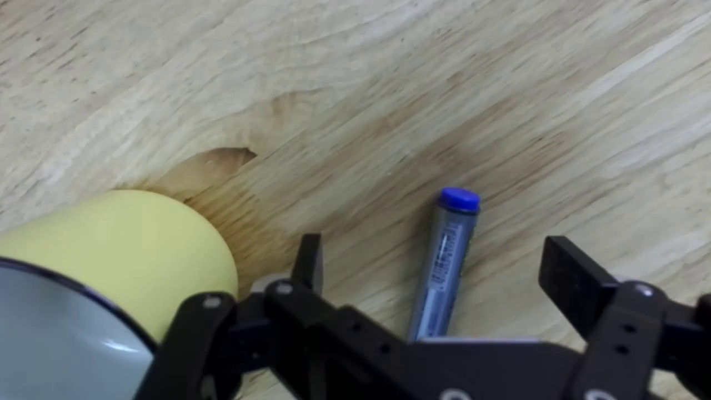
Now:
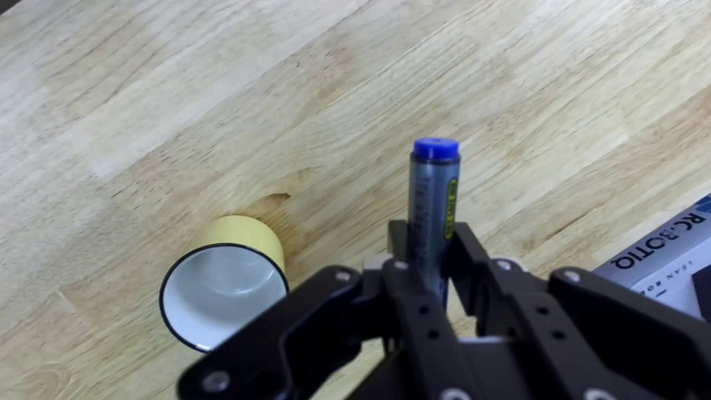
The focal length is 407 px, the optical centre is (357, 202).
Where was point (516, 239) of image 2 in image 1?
out of view
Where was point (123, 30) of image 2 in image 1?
out of view
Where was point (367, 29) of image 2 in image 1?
out of view
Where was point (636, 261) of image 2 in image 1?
out of view
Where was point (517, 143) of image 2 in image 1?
out of view
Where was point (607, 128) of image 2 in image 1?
out of view
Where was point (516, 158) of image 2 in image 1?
out of view
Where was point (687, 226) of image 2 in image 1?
out of view
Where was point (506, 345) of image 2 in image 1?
on the gripper
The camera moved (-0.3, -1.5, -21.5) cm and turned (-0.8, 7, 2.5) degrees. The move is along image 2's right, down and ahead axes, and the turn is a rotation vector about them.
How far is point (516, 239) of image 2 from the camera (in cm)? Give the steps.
Match in image 1: out of view, so can't triangulate
Estimated depth: about 44.5 cm
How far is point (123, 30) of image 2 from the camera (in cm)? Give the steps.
Match in image 1: out of view, so can't triangulate
Estimated depth: about 32.3 cm
